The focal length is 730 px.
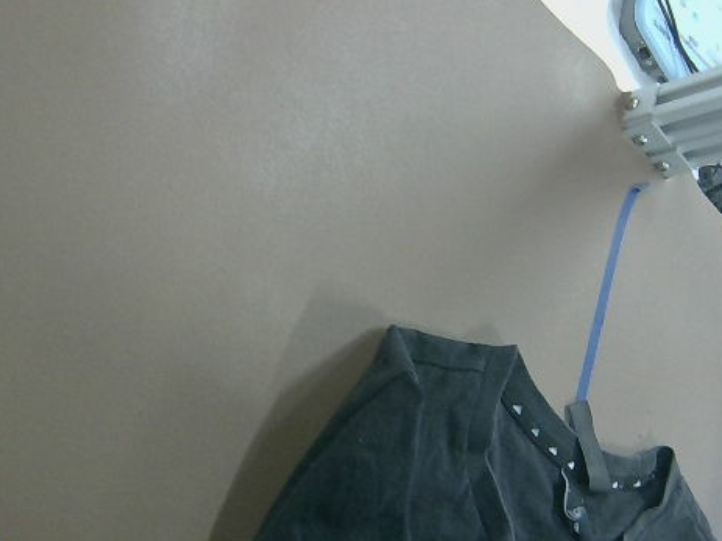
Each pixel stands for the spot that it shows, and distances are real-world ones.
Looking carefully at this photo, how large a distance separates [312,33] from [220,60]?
5.6 centimetres

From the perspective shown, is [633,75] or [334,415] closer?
[334,415]

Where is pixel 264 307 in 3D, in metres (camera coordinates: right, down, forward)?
(-0.043, 0.017, 0.320)

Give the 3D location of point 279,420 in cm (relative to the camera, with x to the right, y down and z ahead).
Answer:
(-3.6, 6.7, 31.9)

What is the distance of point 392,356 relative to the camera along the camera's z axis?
357 millimetres

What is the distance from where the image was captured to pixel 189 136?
307 mm

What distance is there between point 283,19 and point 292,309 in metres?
0.136

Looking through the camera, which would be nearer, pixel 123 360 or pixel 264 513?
pixel 123 360

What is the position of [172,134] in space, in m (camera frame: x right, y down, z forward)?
(-0.078, -0.056, 0.303)

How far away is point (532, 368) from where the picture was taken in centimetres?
43.3

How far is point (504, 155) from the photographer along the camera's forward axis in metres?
0.437

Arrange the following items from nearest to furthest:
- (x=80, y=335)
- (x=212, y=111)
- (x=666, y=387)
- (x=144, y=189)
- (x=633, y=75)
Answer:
(x=80, y=335), (x=144, y=189), (x=212, y=111), (x=666, y=387), (x=633, y=75)

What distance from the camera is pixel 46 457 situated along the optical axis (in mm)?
255

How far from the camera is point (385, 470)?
13.44 inches

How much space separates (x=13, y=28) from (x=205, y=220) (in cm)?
9.9

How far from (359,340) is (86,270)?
0.135 m

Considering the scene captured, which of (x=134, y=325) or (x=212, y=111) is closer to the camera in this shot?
(x=134, y=325)

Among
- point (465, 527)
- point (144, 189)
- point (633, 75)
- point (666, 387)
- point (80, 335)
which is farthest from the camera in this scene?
point (633, 75)

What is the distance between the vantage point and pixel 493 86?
437 millimetres

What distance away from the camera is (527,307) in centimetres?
43.6

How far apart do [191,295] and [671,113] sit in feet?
1.151

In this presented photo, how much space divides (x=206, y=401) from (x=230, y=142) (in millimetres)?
113

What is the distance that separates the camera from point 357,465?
0.330 m
